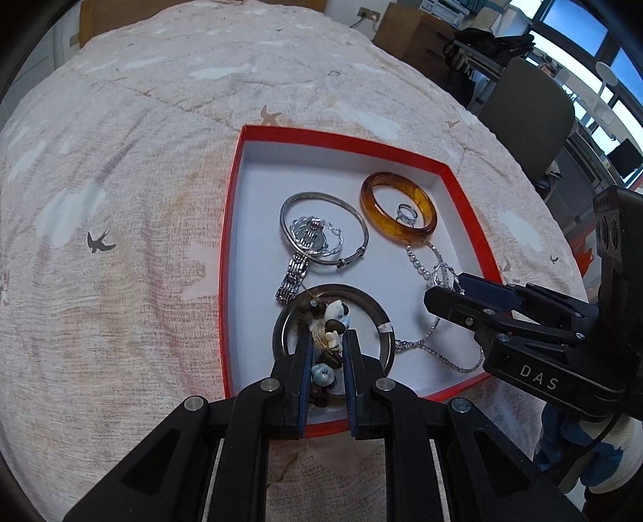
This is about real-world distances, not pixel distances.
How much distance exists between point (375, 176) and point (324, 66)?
1.274ft

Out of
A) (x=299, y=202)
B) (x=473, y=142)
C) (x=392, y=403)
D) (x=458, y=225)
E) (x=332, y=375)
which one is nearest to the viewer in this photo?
(x=392, y=403)

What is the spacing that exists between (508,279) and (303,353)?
0.24 metres

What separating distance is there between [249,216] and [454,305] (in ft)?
0.49

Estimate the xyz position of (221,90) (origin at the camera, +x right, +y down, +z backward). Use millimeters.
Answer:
(-143, -249, -245)

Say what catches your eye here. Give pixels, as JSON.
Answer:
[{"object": "dark bangle", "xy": [378, 317]}, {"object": "chain necklace", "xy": [426, 341]}, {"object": "amber bangle", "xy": [398, 206]}, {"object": "silver bangle", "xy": [354, 225]}, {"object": "beaded bracelet", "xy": [328, 327]}, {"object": "red tray", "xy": [230, 257]}]

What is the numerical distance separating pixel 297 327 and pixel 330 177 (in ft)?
0.44

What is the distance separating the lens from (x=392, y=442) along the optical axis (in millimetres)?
52

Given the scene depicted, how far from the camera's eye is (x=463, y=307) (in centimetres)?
13.1

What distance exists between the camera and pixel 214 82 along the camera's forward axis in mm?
255

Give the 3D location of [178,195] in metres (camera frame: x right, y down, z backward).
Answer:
(-0.112, -0.059, -0.156)

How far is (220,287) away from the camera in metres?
0.11

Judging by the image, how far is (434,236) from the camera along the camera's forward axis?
8.55 inches

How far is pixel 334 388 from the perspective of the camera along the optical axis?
0.13 m

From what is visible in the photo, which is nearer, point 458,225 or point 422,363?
point 422,363

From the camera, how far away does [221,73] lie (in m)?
0.28

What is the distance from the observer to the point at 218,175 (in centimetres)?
17.4

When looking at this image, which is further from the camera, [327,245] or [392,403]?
[327,245]
